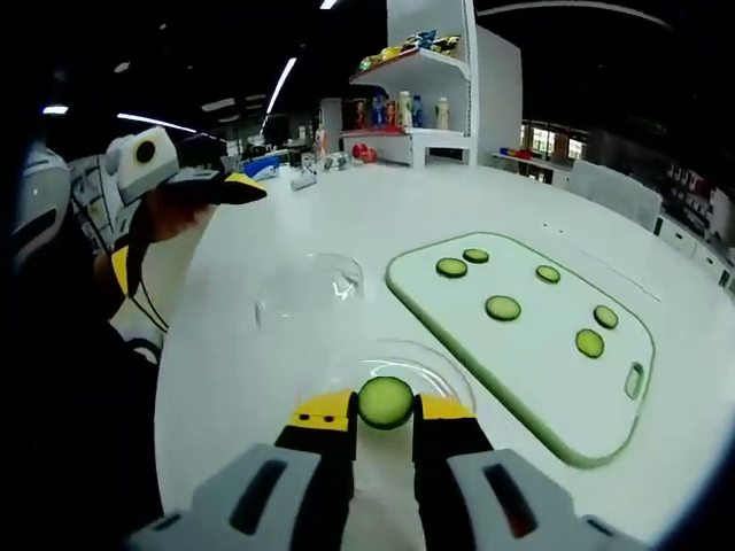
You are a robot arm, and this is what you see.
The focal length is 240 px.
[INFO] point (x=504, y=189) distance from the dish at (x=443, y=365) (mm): 629
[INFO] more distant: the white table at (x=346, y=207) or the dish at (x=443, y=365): white table
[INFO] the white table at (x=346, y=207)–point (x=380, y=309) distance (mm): 312
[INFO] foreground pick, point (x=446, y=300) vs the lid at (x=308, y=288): point (x=446, y=300)
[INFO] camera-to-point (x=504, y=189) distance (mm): 605
